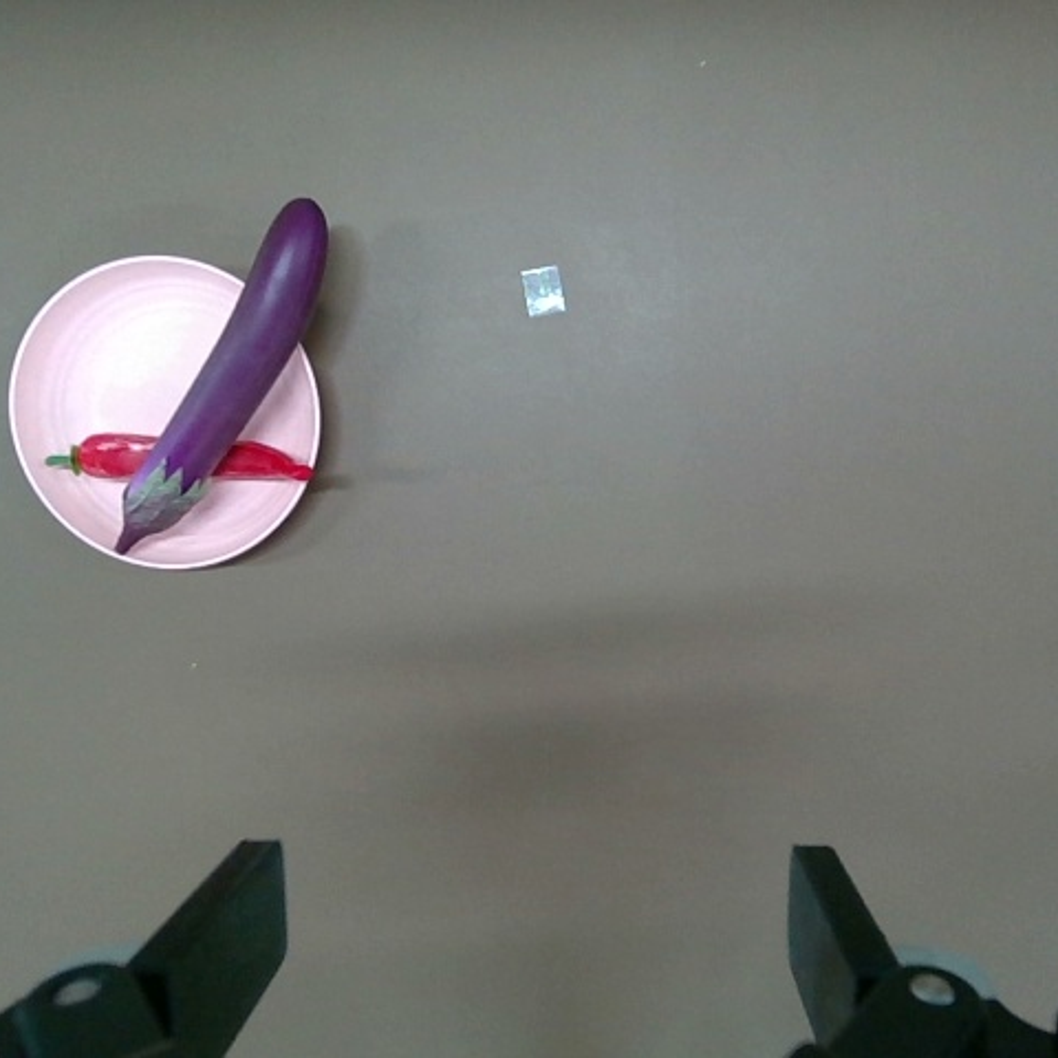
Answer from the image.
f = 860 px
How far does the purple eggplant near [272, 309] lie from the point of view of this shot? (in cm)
approximately 50.0cm
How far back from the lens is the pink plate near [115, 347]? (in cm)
approximately 55.2cm
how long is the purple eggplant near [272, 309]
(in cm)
approximately 23.2cm
